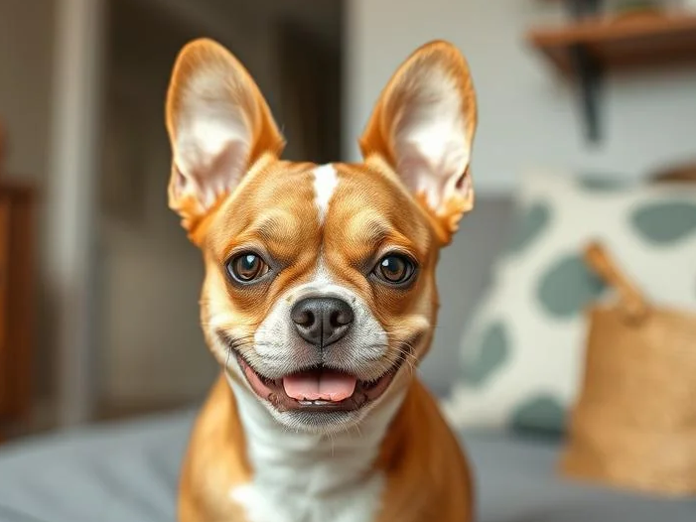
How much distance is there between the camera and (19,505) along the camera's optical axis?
87 centimetres

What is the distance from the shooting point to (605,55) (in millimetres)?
2246

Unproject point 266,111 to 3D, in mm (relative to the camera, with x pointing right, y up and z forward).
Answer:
(-55, 101, 571)

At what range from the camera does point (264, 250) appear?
52 centimetres

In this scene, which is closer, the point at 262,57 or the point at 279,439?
the point at 279,439

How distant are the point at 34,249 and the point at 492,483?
2419 mm

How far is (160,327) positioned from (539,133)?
3087 mm

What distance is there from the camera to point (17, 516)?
0.87m

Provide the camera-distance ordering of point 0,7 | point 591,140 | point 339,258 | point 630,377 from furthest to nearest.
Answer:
point 0,7 > point 591,140 > point 630,377 > point 339,258

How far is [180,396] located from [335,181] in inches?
179

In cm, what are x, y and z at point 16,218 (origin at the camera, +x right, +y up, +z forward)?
(-105, 13, 263)

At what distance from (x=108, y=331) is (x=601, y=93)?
2.97 meters

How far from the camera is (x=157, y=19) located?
4.57 meters

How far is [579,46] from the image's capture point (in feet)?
6.96

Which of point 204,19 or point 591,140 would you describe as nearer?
point 591,140

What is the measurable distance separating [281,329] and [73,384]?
312 cm

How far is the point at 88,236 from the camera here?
11.2 ft

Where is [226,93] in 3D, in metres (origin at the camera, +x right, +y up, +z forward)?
(-0.08, 0.11, 0.57)

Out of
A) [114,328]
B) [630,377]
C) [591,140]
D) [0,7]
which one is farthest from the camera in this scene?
[114,328]

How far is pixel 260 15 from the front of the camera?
5.05m

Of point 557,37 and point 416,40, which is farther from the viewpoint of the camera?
point 416,40

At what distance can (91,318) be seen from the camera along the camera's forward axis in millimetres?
3402

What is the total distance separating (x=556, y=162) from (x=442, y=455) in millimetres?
1936
